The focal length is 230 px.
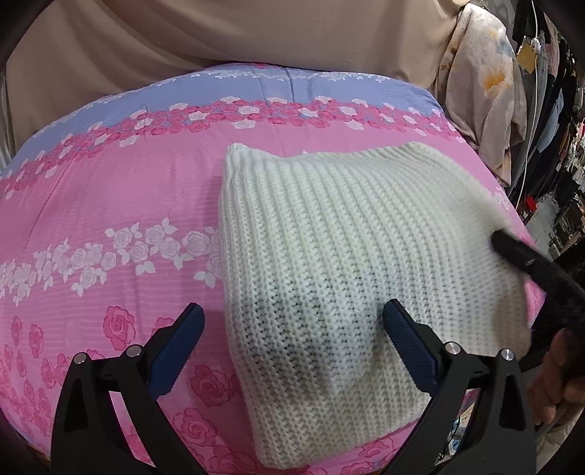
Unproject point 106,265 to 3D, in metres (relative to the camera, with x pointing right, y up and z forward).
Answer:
(-0.182, -0.027, 0.164)

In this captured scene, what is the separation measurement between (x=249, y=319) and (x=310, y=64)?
0.67m

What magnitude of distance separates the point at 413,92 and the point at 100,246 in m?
0.79

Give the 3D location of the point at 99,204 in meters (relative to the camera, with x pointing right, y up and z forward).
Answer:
(-0.236, 0.041, 0.199)

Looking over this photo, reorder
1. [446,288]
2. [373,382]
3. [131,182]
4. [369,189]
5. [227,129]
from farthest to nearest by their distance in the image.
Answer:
[227,129] → [131,182] → [369,189] → [446,288] → [373,382]

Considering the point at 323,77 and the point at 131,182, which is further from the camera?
the point at 323,77

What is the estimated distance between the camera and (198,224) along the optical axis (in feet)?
0.68

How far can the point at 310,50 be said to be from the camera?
0.46 meters

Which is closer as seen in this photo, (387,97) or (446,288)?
(446,288)

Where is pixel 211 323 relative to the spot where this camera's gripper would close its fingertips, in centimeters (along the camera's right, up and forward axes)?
(-6.3, -3.2, 2.9)

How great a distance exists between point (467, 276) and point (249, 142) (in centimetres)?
29.3

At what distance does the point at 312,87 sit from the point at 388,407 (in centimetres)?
56.1

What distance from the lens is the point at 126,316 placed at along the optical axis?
0.14m

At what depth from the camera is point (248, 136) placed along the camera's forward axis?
297 mm

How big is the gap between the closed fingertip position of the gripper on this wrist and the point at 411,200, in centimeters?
10.3

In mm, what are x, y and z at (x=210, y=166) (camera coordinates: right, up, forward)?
(-99, 88, 253)

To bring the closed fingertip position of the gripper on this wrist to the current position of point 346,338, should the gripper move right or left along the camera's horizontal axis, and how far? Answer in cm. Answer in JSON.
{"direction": "right", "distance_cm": 2.7}

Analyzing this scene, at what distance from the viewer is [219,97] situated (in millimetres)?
370

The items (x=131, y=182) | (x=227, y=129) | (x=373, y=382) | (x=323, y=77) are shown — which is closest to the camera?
(x=373, y=382)

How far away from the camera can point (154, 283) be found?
0.549 feet

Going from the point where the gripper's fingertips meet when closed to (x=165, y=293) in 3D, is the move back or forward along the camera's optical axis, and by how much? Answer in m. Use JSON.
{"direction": "forward", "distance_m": 0.035}

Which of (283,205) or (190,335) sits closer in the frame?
(190,335)

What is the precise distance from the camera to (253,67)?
0.48 meters

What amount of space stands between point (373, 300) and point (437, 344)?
0.04m

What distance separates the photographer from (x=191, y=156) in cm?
26.0

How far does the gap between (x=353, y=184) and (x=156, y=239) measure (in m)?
0.18

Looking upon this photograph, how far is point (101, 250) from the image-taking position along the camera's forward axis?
171 mm
